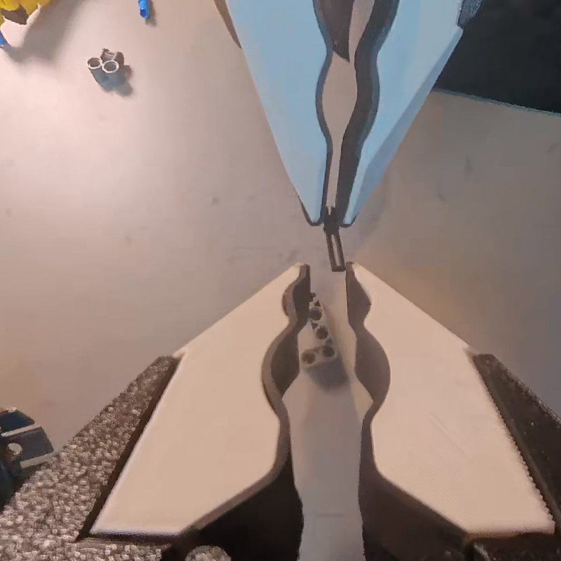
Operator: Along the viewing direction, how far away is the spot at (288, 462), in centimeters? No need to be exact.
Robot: 8 cm.
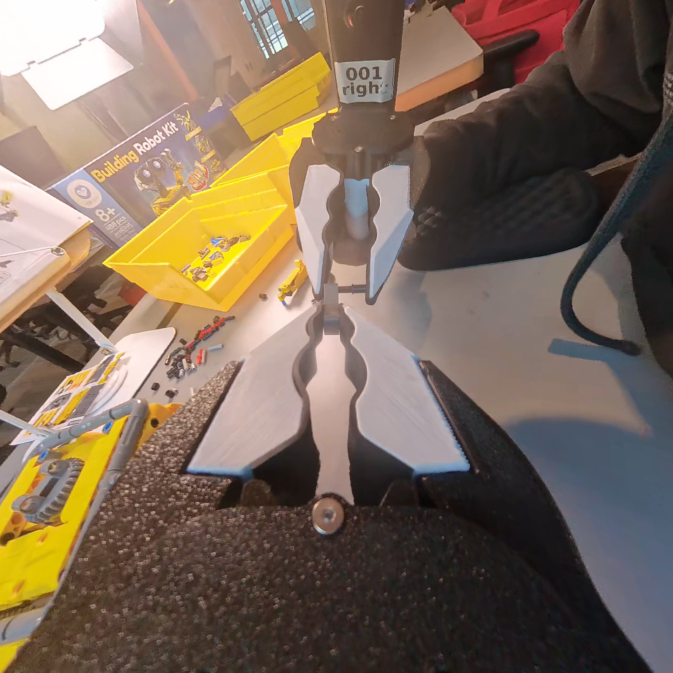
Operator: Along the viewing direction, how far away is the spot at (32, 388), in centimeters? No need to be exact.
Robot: 237 cm.
